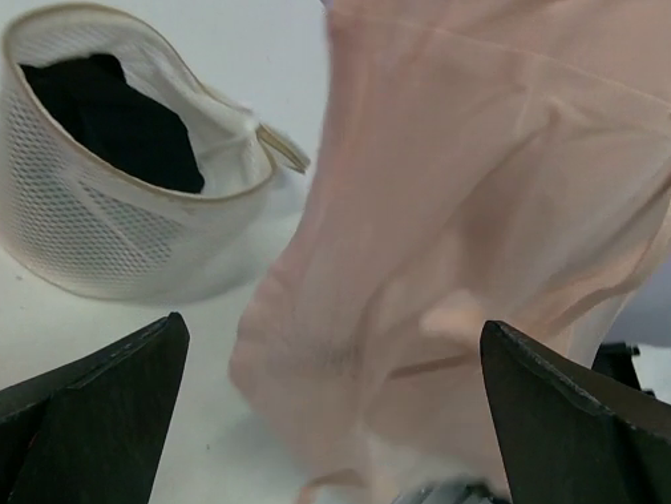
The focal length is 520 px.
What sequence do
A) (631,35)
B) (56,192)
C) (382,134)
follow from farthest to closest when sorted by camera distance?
1. (56,192)
2. (382,134)
3. (631,35)

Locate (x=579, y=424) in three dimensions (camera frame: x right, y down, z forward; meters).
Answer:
(0.040, 0.029, 0.083)

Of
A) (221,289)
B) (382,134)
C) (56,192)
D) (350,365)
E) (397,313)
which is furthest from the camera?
(221,289)

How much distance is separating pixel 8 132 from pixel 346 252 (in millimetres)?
235

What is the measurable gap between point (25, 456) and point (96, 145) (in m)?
0.304

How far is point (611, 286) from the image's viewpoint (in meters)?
0.160

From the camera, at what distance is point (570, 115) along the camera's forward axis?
0.148 m

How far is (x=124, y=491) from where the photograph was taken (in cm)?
11.1

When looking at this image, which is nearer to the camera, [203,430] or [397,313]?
[397,313]

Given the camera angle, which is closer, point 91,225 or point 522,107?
point 522,107

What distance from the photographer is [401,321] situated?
0.642 feet

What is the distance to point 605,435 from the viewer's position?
0.245 feet

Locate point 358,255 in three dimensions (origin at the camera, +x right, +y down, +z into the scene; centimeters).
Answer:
(0.8, 0.2, 19.2)

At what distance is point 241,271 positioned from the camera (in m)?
0.481

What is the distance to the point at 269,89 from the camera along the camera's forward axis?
0.656 metres

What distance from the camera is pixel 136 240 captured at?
0.346 meters

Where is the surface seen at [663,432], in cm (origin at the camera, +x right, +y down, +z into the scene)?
(4.5, 2.5, 6.8)

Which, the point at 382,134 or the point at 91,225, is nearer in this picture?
the point at 382,134

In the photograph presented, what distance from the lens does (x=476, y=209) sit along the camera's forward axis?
0.172 m

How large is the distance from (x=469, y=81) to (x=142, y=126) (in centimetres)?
30.0

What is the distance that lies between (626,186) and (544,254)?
0.102ft

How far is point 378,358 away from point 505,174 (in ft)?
0.291

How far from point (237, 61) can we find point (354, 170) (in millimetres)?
529
